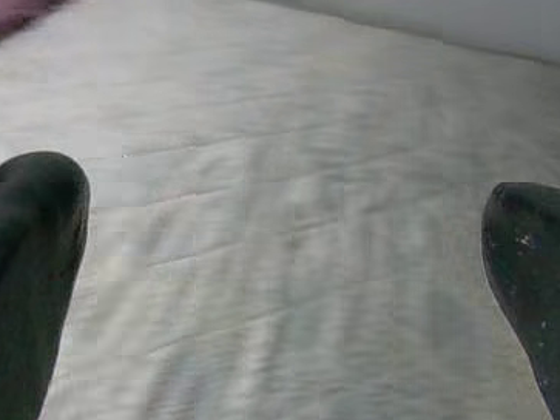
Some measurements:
Prompt: depth of point [147, 91]
(Unit: cm) Just the number.
Response: 89.8

Prompt: i need the depth for point [5, 14]
(Unit: cm) Just the number.
Response: 96.5

Prompt: Quick one: point [242, 93] or point [204, 382], which is farther out from the camera?
Response: point [242, 93]

Prompt: What's the camera depth reading for point [199, 383]? (Unit: cm) Just the number.
Response: 53.0

